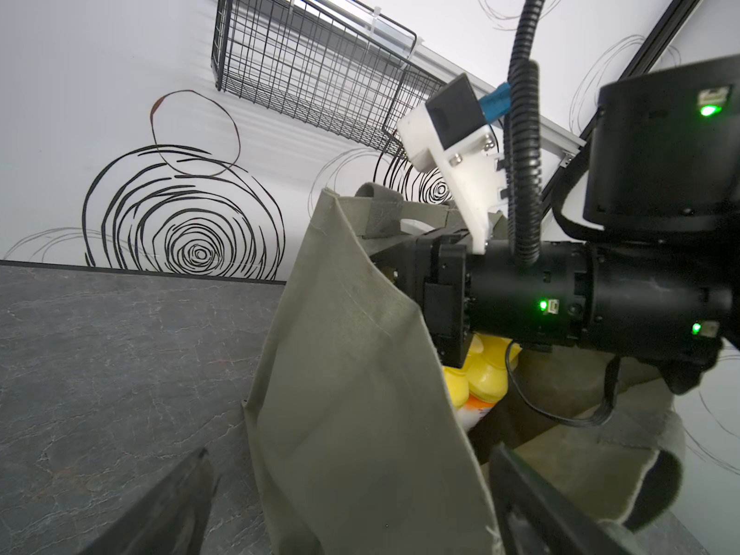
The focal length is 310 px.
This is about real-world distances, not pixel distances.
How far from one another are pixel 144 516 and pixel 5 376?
1.343 ft

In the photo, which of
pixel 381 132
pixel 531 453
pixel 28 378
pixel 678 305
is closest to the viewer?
pixel 678 305

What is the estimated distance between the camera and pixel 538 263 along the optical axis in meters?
0.169

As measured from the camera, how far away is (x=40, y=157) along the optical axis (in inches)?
15.20

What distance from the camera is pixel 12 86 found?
0.342m

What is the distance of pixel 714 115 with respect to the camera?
0.120 meters

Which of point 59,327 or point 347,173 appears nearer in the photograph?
point 59,327

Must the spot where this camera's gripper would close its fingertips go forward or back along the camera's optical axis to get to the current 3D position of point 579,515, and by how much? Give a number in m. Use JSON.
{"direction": "back", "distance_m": 0.026}

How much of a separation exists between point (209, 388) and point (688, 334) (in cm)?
43.1

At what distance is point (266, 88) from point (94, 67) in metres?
0.207

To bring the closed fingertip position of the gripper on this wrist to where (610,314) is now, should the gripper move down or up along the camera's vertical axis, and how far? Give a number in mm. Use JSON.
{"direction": "up", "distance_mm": 35}

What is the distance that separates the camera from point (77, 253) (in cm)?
45.5

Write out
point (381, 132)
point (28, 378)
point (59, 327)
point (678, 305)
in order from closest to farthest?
point (678, 305) → point (28, 378) → point (59, 327) → point (381, 132)

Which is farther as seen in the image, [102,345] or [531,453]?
[102,345]

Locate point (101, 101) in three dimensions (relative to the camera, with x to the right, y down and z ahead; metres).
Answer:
(-0.352, -0.216, 0.385)

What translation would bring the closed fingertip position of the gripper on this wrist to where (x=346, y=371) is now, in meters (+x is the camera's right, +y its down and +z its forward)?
(-0.009, 0.005, 0.103)

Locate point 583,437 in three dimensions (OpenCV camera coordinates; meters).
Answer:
(0.142, 0.100, 0.217)

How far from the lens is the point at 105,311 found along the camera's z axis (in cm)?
39.9

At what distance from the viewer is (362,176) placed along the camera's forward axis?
602 millimetres

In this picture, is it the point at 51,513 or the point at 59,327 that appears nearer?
the point at 51,513

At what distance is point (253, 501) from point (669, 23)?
103.9cm

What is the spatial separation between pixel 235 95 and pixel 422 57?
283mm

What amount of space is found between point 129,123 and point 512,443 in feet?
1.991

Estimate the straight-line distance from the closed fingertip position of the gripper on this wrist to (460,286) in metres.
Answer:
0.098

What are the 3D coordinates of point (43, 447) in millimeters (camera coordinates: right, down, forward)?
(-308, 150, 269)

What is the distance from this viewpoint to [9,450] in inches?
10.15

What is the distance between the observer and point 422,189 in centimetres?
67.7
